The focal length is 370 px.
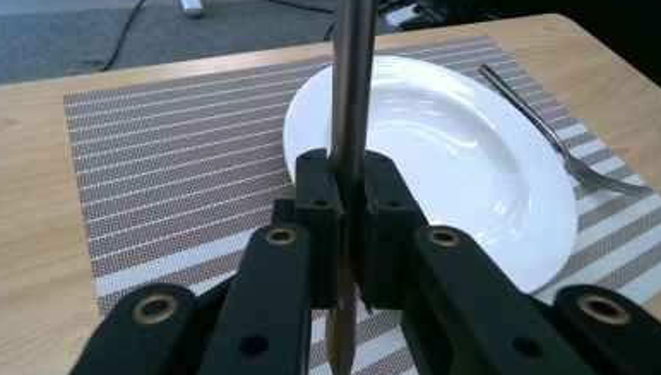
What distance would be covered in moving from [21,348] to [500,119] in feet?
1.136

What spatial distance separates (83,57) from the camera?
1.143 metres

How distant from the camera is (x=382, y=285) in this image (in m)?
0.083

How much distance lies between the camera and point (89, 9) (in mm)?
1278

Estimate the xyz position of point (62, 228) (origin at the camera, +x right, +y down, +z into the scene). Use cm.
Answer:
(-15.7, 2.4, 21.1)

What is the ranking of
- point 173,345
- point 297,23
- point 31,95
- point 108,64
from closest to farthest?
point 173,345 → point 31,95 → point 108,64 → point 297,23

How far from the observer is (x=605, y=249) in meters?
0.293

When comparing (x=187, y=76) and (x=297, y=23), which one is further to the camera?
(x=297, y=23)

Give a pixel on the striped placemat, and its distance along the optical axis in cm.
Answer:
(168,170), 24.8 cm

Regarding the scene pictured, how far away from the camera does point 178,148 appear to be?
0.260m

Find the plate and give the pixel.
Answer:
(459,170)

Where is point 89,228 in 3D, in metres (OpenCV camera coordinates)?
(-0.143, 0.024, 0.214)

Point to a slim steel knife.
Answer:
[353, 84]

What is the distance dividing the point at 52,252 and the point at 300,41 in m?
1.381

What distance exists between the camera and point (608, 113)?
15.97 inches

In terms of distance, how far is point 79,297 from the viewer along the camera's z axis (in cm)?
19.2

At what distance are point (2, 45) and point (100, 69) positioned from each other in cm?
29.8

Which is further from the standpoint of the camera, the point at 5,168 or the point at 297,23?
the point at 297,23

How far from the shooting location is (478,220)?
0.890 feet

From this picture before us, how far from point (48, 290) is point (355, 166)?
0.638ft
